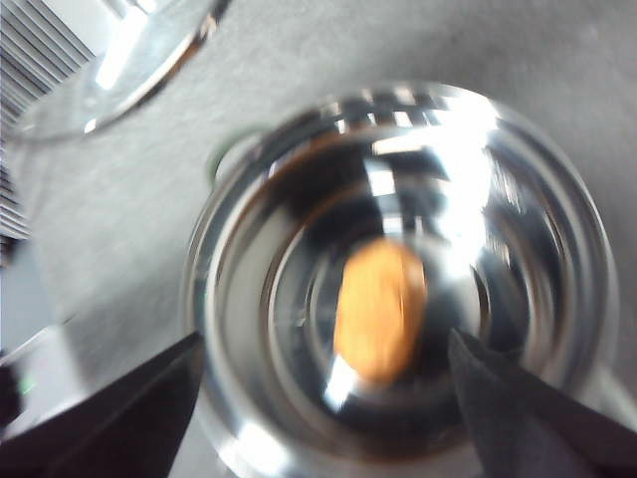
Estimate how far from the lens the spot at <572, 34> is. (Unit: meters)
Approx. 0.423 m

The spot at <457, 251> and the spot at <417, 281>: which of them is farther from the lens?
The spot at <457, 251>

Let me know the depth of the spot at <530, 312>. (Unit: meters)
Approx. 0.284 m

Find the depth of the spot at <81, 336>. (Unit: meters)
Approx. 0.443 m

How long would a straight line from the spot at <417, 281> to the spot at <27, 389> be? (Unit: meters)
Approx. 0.398 m

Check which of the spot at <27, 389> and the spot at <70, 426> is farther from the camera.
The spot at <27, 389>

